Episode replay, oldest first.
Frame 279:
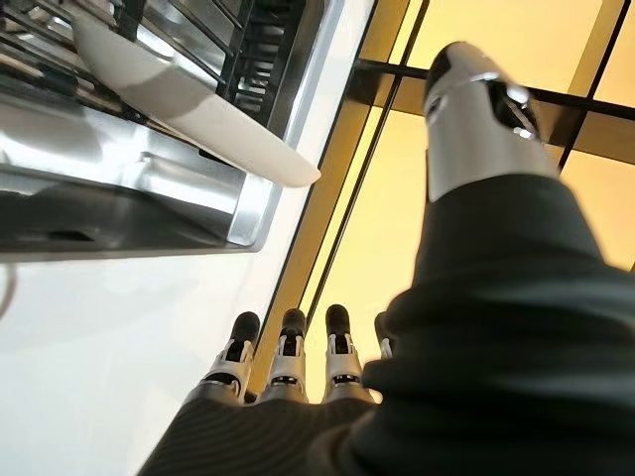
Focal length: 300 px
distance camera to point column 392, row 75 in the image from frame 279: 39.6 cm
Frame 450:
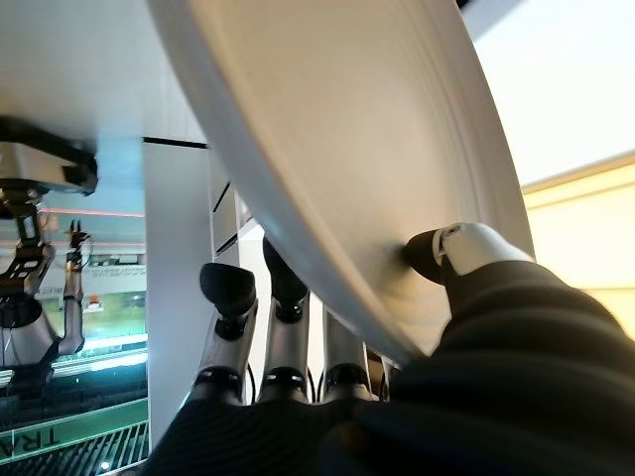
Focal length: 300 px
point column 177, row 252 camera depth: 153.3 cm
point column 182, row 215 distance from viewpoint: 156.7 cm
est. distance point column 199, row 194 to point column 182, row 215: 14.3 cm
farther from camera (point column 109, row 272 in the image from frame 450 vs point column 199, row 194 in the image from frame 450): point column 109, row 272 in the image from frame 450
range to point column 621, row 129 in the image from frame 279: 31.5 cm
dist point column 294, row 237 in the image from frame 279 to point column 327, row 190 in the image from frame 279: 8.5 cm
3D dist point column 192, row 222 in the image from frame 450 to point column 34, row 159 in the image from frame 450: 69.6 cm
